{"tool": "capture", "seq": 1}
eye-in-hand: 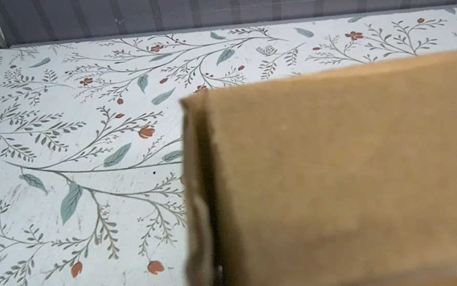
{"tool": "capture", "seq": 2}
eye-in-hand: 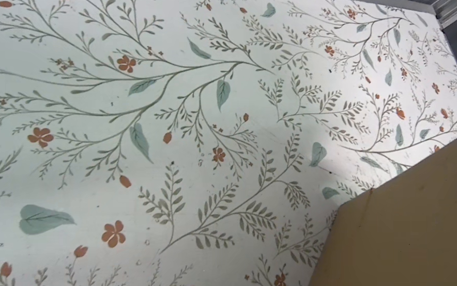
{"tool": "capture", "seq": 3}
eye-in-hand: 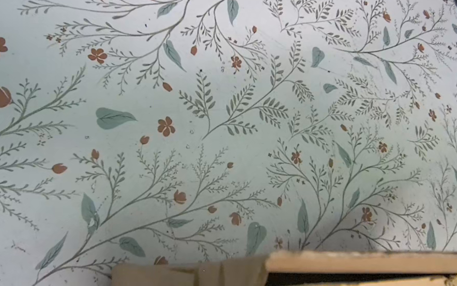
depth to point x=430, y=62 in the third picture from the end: 3in
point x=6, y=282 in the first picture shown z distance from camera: 10in
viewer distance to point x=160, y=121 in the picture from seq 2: 11in
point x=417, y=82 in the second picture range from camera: 20in
